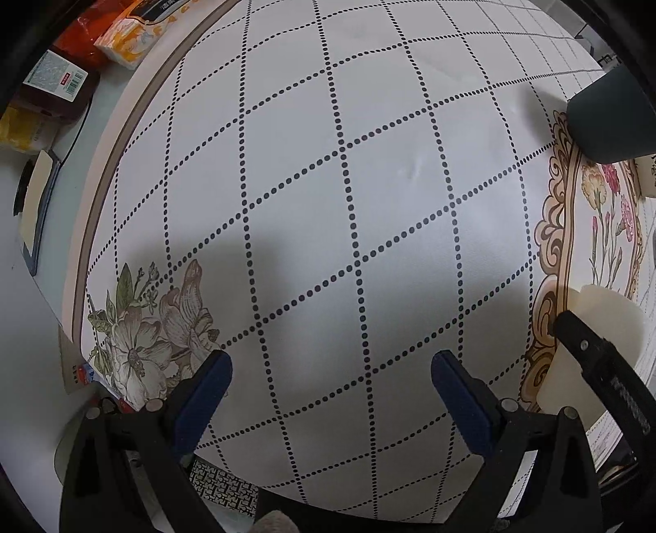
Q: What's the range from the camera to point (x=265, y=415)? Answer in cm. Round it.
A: 14
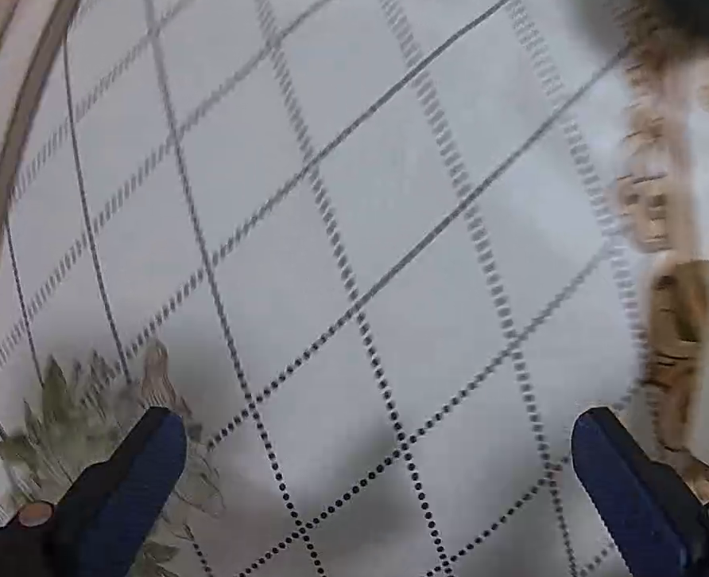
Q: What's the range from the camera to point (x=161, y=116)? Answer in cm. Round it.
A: 22
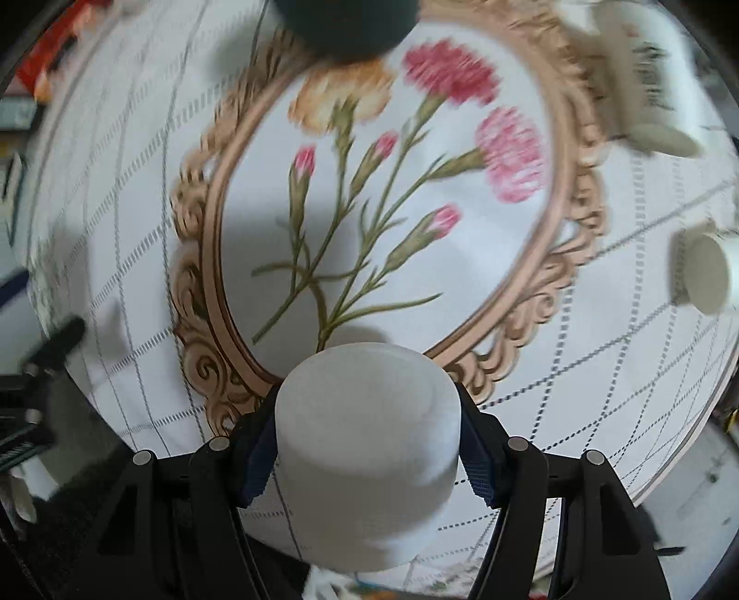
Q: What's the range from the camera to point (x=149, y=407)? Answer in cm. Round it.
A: 22
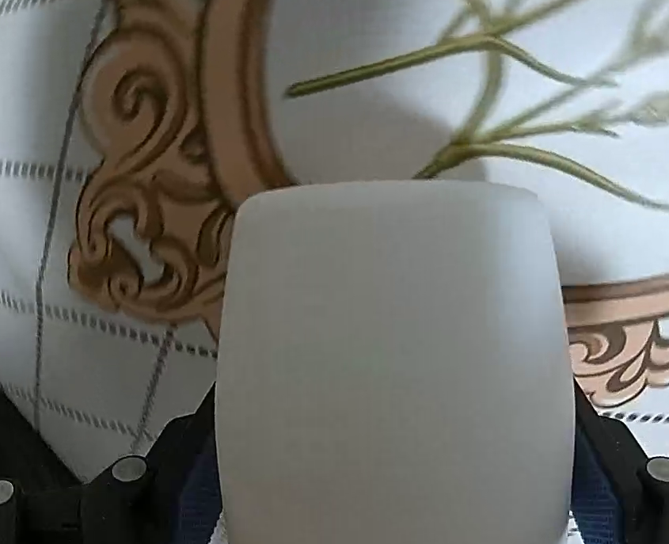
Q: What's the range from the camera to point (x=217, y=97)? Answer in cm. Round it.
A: 12
